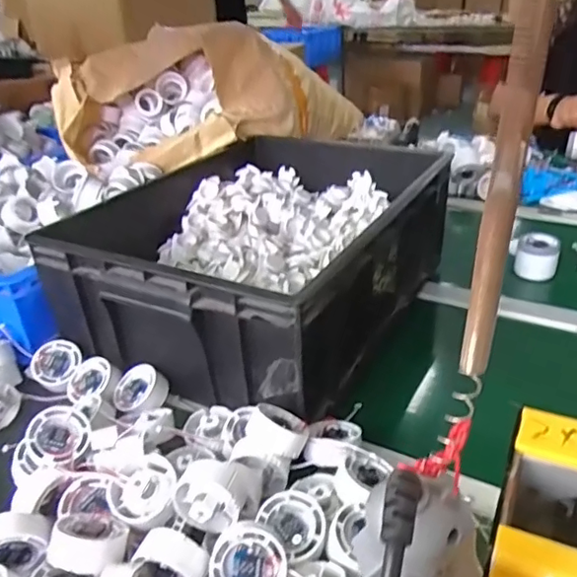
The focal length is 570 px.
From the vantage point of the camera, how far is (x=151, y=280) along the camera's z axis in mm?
555

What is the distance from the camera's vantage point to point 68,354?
0.665m

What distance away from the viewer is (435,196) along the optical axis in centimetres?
77.7

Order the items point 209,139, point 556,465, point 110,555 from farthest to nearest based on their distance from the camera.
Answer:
point 209,139 → point 110,555 → point 556,465

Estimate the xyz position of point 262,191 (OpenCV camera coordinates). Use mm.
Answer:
(-38, -146, 866)

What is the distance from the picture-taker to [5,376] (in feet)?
2.092

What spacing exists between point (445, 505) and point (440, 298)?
0.669m

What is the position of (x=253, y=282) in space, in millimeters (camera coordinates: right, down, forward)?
(-44, -7, 730)

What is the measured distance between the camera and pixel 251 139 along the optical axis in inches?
36.70

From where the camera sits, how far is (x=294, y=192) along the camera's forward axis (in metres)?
0.895

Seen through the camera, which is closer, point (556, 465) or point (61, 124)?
point (556, 465)

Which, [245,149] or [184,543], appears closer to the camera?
[184,543]

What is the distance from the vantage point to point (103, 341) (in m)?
0.641

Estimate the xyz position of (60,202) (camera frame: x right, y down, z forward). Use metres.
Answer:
(-0.332, -0.125, 0.844)

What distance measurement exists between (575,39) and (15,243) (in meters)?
1.337

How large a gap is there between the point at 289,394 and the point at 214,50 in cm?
59.2

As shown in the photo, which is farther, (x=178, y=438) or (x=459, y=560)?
(x=178, y=438)

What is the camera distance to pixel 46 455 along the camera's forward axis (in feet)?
1.670

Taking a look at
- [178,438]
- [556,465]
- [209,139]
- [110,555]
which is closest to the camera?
[556,465]

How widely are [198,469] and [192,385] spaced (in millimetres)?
197

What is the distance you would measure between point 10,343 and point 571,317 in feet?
2.315

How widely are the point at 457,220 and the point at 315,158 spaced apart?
35.7 centimetres

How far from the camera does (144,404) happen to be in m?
0.592
